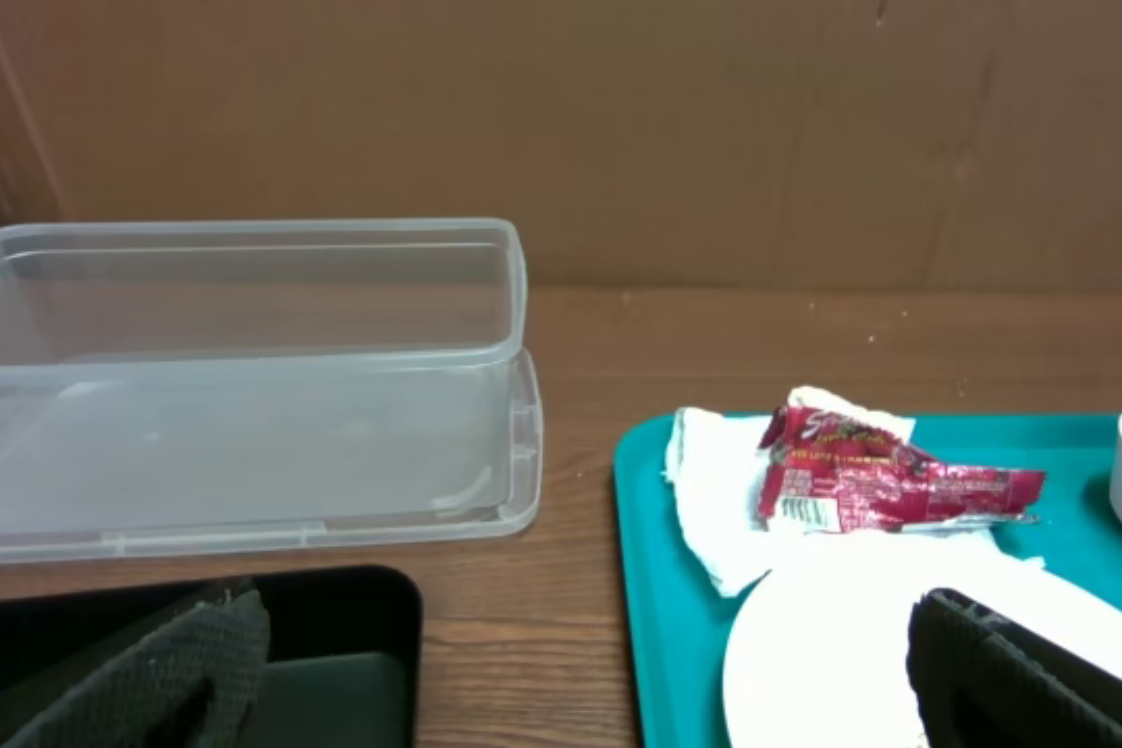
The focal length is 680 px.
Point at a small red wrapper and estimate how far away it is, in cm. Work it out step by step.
Location: (850, 478)
Endpoints: (772, 457), (998, 522)
Size in pixels = √((998 − 772)² + (522 − 457)²) = 235 px
Actual size ≈ 11.6 cm
Distance = focal length × actual size ÷ size in pixels = 680 × 11.6 ÷ 235 = 33.6 cm
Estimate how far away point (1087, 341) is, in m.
0.545
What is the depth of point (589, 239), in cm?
59.3
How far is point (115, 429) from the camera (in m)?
0.291
